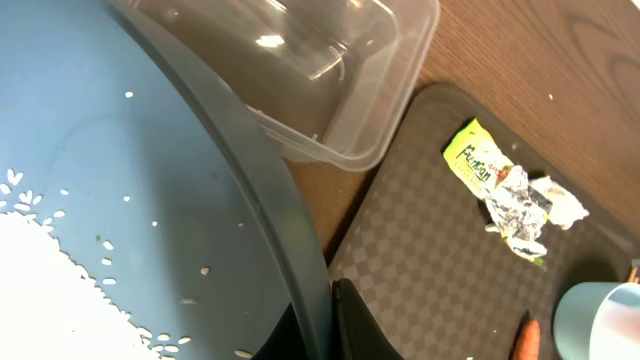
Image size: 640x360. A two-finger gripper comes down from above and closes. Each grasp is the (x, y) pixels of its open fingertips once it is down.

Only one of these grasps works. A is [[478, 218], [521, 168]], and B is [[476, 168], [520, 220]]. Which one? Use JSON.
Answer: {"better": "A", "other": "finger_hits_object"}

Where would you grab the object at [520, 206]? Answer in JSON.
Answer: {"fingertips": [[537, 171], [548, 236]]}

